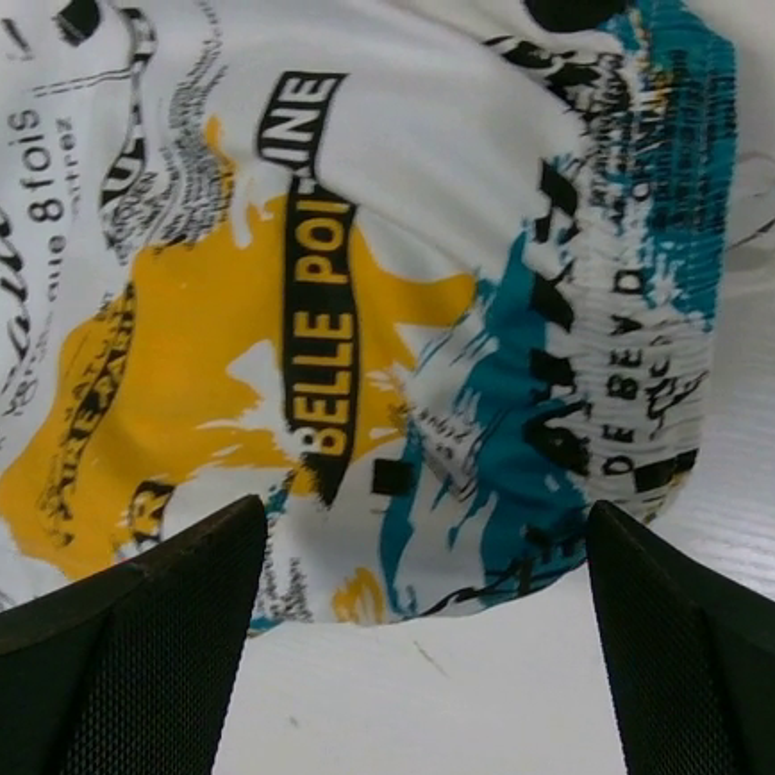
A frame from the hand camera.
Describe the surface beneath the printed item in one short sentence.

It is a plain, whitish, flat surface.

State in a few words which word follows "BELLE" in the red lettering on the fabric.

The lettering isn't red; it's yellow and white, and "POITRINE" follows.

For this frame, decide whether the end effector is aligned with the gathered waistband at column 650, row 306 to within 2.9 cm.

nope

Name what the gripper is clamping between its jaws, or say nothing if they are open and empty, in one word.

Nothing

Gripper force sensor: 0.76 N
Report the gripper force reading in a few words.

0.76 N

how far ahead along the gripper direction is the gathered waistband at column 650, row 306
Tell me briefly.

3.0 cm along the approach axis.

